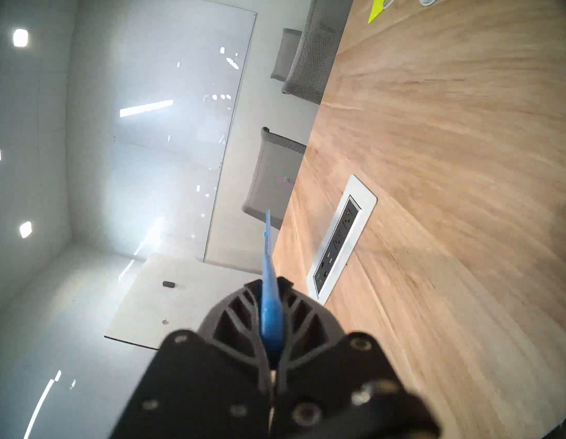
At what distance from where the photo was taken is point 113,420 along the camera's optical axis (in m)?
1.543

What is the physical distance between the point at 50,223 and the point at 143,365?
202.5cm

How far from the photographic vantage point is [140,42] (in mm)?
2106

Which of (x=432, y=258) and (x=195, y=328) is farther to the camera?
(x=195, y=328)

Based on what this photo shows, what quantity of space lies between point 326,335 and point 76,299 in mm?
3251

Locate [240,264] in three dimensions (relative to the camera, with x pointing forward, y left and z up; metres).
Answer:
(3.330, 0.553, -0.591)

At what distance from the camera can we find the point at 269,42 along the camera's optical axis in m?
2.182

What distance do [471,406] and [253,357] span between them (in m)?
0.176

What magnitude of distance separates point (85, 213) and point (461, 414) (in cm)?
382.9

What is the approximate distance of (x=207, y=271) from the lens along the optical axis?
117.51 inches

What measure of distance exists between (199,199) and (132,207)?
856 mm

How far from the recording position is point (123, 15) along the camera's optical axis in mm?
1964

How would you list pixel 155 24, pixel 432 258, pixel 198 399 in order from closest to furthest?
pixel 198 399, pixel 432 258, pixel 155 24

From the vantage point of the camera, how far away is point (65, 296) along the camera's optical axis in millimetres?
2305

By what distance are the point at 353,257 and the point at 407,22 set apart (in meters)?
0.381

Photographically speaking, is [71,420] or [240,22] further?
[240,22]

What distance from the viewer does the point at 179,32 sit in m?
2.094

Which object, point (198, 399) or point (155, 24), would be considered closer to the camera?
point (198, 399)

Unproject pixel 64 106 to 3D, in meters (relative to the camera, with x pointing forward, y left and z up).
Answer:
(2.271, 2.358, 1.236)

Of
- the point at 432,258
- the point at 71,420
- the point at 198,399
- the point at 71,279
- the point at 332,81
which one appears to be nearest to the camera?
the point at 198,399

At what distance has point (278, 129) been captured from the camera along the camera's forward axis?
2.558 m

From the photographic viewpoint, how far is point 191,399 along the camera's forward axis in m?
0.054

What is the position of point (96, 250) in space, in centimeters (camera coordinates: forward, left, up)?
(303.4, 247.0, -40.9)
